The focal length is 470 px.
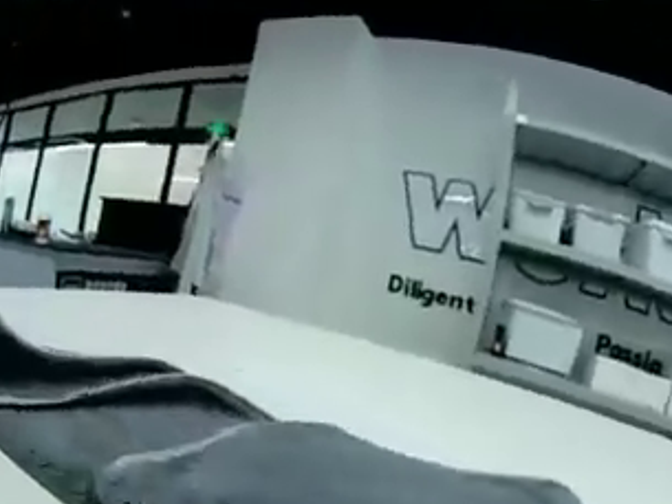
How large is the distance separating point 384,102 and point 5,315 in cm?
271.8

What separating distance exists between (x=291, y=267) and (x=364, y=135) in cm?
94.8

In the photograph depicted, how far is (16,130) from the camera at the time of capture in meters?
4.883

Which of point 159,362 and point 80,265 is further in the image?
point 80,265

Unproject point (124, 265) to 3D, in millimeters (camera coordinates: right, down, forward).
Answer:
(-1207, 51, 2509)

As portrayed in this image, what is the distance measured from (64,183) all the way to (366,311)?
12.232 feet

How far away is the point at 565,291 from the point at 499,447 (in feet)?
7.486

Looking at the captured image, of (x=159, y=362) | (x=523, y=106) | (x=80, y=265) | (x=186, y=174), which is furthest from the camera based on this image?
(x=186, y=174)

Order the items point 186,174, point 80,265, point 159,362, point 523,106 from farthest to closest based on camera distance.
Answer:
point 186,174 > point 523,106 > point 80,265 > point 159,362

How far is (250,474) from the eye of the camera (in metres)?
0.192

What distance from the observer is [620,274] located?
1855 millimetres

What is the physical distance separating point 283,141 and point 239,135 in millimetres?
300

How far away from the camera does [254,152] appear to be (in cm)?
294.4

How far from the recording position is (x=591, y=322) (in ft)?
7.723

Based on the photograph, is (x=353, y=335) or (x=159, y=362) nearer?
(x=159, y=362)

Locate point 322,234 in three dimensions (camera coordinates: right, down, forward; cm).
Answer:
(-7.7, -10.6, 284.2)

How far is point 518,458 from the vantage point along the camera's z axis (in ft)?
1.339

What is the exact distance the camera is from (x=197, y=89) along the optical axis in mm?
4049

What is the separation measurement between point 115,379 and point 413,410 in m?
0.348

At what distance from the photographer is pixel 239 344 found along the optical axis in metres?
0.642

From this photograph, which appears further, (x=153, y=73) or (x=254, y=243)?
(x=153, y=73)

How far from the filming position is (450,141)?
275.3 cm

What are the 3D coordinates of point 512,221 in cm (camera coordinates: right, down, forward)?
(84.5, -17.4, 213.1)
